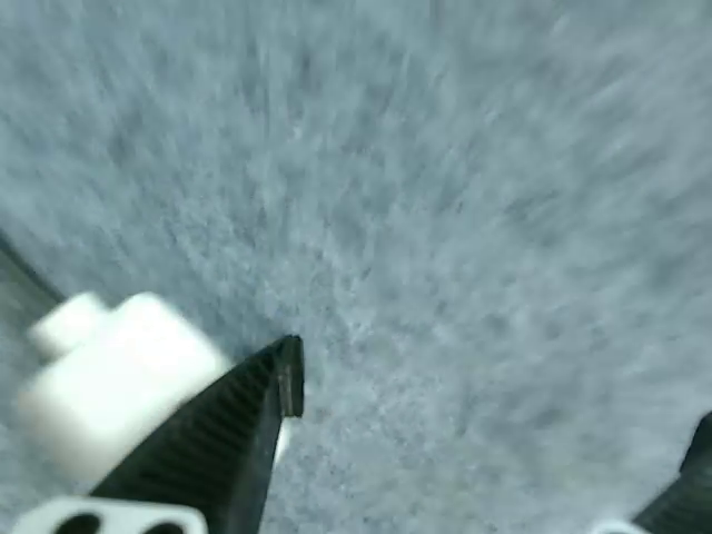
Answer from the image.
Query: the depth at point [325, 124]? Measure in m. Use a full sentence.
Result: The estimated depth of point [325, 124] from the camera is 0.111 m.
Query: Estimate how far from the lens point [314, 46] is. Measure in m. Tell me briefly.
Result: The depth at point [314, 46] is 0.107 m.
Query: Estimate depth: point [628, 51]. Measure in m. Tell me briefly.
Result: The depth of point [628, 51] is 0.107 m.
